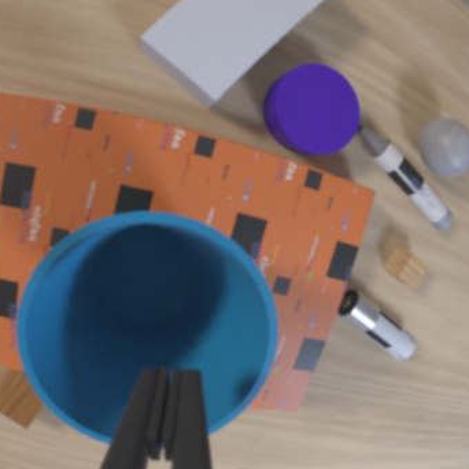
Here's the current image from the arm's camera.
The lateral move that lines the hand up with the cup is 0.024 m to the left.
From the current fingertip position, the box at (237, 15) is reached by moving 0.025 m to the right, 0.135 m up and 0.103 m forward.
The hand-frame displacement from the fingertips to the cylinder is 0.065 m to the right, 0.086 m up and 0.114 m forward.
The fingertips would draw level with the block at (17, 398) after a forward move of 0.089 m.
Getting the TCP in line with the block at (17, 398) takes 0.110 m to the left and 0.078 m down.
